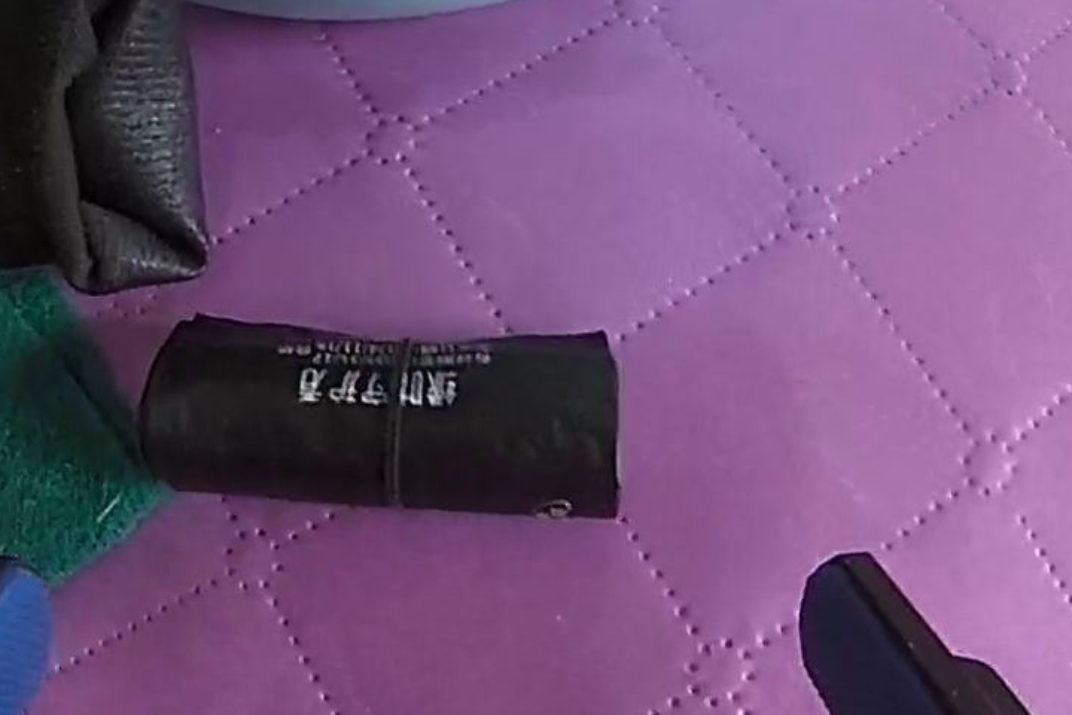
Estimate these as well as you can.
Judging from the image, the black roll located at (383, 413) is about 7.7 centimetres long.
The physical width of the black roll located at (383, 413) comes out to 2.7 centimetres.
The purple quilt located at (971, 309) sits 15.2 centimetres from the camera.
